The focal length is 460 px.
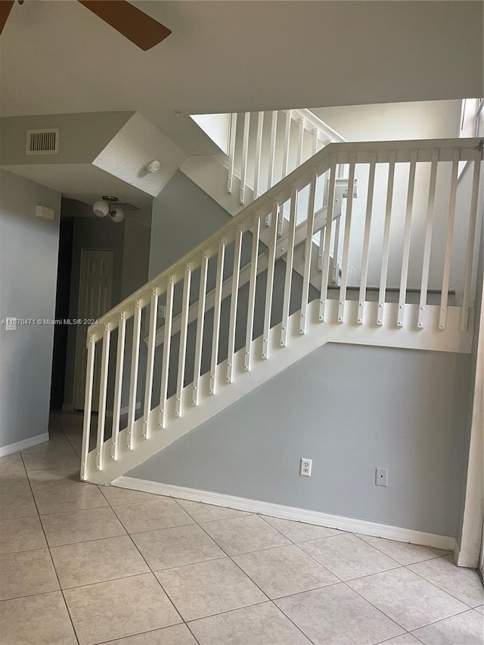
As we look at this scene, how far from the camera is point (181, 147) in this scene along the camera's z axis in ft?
12.1

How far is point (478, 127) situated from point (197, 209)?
7.17 feet

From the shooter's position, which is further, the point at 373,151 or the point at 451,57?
the point at 373,151

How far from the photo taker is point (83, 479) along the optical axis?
3.45 meters

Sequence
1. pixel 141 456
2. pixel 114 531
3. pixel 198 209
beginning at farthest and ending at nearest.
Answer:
pixel 198 209 > pixel 141 456 > pixel 114 531

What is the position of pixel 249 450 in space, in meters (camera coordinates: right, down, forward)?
(0.05, 0.87, 3.12)

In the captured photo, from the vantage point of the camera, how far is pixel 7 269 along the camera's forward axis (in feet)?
12.6

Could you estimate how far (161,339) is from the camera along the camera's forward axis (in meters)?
3.73

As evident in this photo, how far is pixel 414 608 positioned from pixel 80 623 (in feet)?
4.96

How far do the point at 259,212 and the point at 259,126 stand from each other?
102 centimetres

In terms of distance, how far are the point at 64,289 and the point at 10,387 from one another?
206 cm

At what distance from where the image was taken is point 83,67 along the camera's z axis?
2584 mm

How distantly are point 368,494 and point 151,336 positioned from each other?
1800 millimetres

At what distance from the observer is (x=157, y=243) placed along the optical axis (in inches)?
157

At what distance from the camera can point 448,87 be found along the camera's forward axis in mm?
2549

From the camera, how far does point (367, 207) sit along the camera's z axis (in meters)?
2.90

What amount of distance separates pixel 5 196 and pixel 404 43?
3.14 meters

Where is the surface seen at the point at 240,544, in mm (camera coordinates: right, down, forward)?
(-7, 1295, 2674)

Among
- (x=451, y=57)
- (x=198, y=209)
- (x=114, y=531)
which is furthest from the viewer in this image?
(x=198, y=209)

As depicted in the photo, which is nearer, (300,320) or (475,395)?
(475,395)

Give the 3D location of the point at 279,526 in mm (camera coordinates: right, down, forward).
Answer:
(239, 1305, 2926)

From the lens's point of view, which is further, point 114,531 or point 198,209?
point 198,209

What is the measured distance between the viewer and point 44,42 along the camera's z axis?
2.35 m
